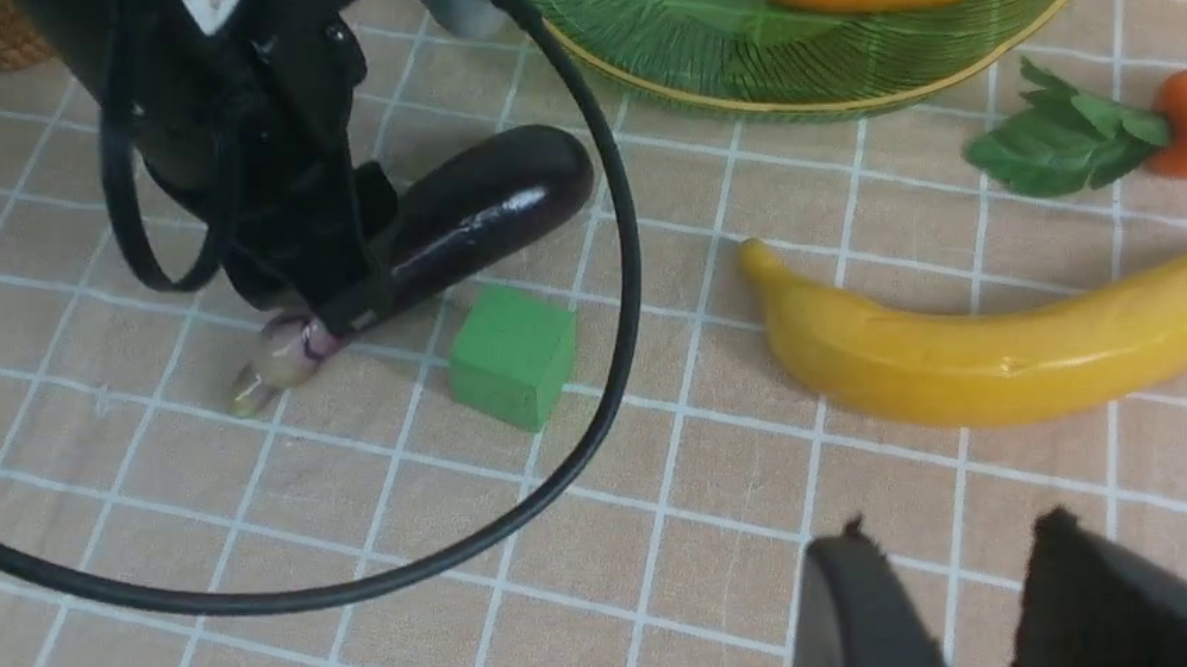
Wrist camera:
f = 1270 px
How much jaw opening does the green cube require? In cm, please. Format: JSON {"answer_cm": 4.5}
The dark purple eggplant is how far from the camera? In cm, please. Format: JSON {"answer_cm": 47.3}
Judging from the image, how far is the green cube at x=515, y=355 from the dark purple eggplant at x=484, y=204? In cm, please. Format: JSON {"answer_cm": 6.7}
